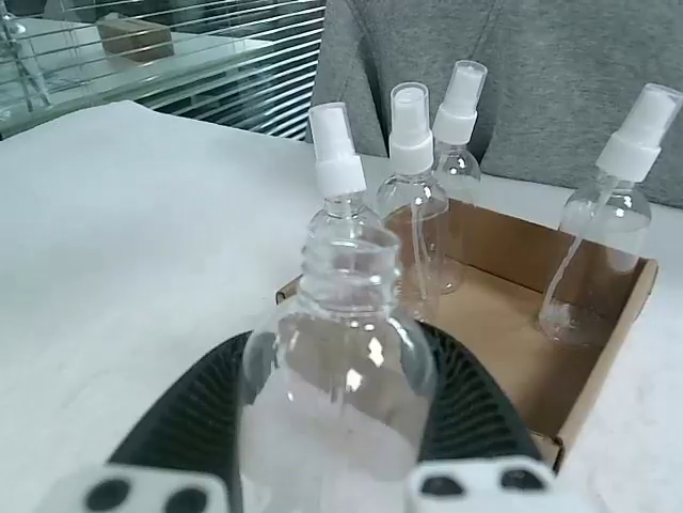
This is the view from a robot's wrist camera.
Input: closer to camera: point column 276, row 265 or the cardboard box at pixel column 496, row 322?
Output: the cardboard box at pixel column 496, row 322
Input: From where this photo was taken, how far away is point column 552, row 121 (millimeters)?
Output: 427 millimeters
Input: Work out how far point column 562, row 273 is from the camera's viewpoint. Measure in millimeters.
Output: 291 millimeters
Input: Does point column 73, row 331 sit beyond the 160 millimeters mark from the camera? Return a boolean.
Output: true
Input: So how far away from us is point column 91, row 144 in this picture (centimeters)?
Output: 56.8 centimeters
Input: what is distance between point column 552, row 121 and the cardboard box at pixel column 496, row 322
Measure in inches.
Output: 8.5 inches
